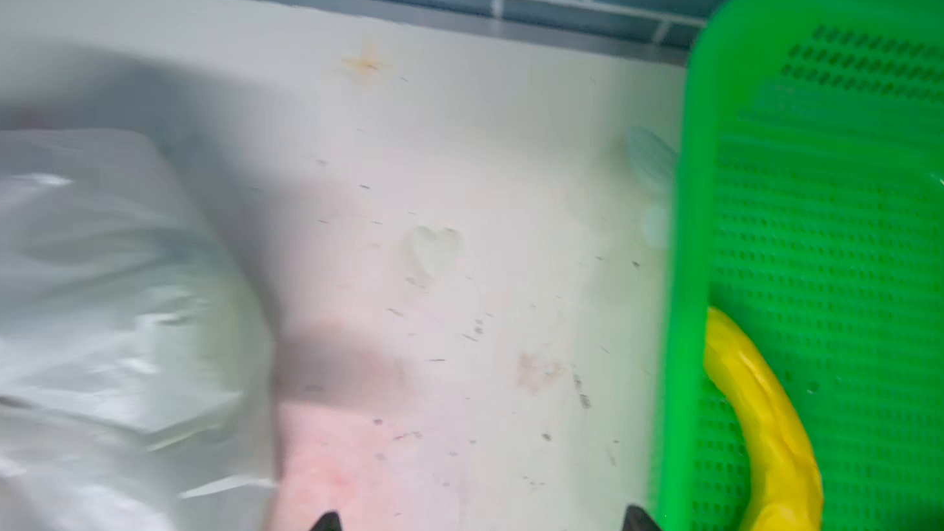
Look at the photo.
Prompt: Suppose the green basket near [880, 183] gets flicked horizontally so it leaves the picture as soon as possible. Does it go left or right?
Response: right

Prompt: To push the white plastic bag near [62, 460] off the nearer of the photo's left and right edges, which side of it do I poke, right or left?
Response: right

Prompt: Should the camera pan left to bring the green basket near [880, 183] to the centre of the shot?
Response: no

